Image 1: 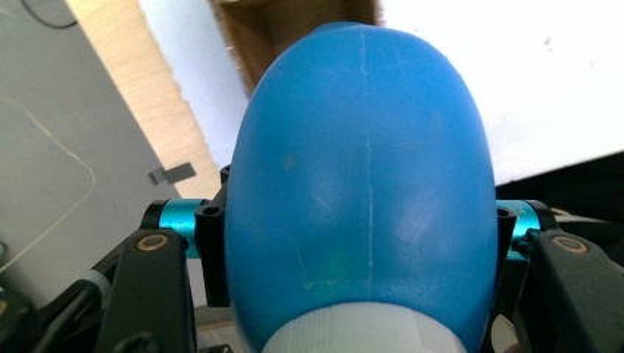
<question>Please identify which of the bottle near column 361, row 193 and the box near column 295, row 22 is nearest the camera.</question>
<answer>The bottle</answer>
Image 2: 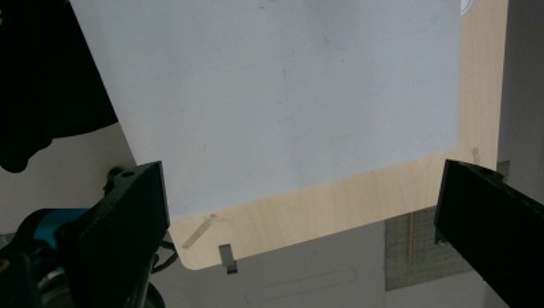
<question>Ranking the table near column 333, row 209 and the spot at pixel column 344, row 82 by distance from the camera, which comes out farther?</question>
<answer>The table near column 333, row 209</answer>
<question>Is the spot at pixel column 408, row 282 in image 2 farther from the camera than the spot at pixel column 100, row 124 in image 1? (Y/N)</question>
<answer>Y</answer>
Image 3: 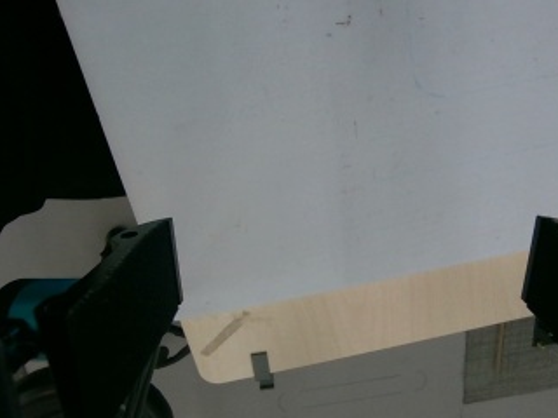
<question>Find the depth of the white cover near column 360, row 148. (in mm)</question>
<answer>385 mm</answer>
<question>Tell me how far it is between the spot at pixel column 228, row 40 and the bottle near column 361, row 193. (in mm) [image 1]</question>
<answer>201 mm</answer>
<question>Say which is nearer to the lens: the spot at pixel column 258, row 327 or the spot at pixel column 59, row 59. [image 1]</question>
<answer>The spot at pixel column 258, row 327</answer>
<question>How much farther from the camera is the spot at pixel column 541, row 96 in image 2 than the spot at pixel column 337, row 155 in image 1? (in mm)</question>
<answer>1295 mm</answer>
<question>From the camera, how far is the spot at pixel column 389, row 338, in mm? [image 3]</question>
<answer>498 mm</answer>
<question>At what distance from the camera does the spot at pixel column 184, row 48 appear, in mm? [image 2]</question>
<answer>386 mm</answer>
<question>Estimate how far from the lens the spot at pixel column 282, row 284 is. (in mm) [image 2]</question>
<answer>1510 mm</answer>
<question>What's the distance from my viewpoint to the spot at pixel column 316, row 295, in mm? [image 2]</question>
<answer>1572 mm</answer>
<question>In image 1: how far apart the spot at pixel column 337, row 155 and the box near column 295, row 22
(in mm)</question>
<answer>330 mm</answer>
